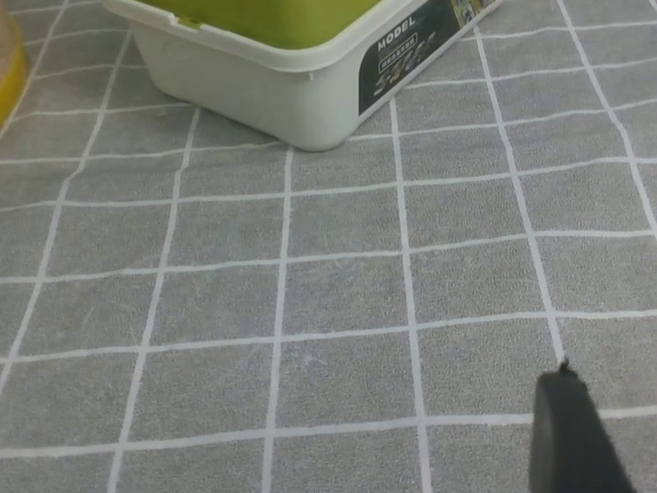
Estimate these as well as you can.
> Estimate the distance that separates point (317, 366) and point (436, 445). Measure in centimetres. Answer in JSON.
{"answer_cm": 5.4}
> 40 centimeters: is point (436, 445) farther than that from the camera? Answer in JSON.
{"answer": false}
> Is it the case that point (317, 366) is closer to the camera than point (85, 62)? Answer in JSON.
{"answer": true}
> closer one? point (201, 143) / point (40, 469)
Answer in JSON.
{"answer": "point (40, 469)"}
> Along the viewing direction, how far away is point (429, 388)? Measure in centimetres. Answer in JSON.
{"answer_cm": 27.0}
> Can you measure point (212, 360) to point (85, 62)? Measure in centimetres. Answer in JSON.
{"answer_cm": 25.7}
> Checking: how far is point (212, 360) from my camera right now? Measure in centimetres. Answer in JSON.
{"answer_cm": 29.3}
